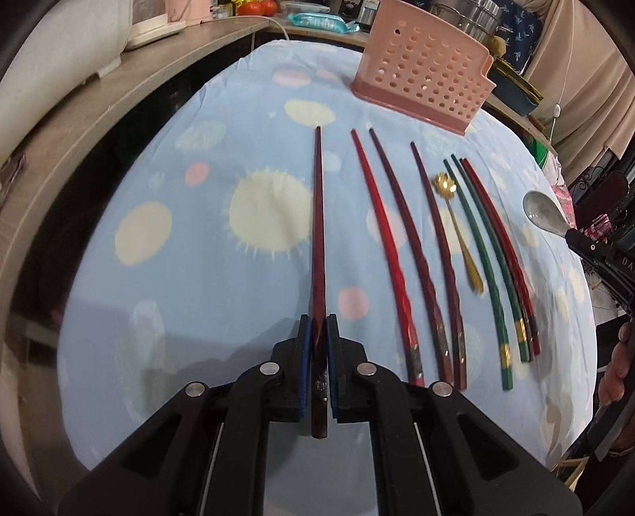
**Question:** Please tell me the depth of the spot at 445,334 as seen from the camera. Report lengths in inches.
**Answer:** Approximately 5.5 inches.

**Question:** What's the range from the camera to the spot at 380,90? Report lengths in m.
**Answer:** Approximately 0.245 meters.

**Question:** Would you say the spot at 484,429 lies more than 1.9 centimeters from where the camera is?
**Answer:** Yes.

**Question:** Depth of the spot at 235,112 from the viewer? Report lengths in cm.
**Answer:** Approximately 20.0 centimeters.

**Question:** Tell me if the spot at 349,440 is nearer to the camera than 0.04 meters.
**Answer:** No.

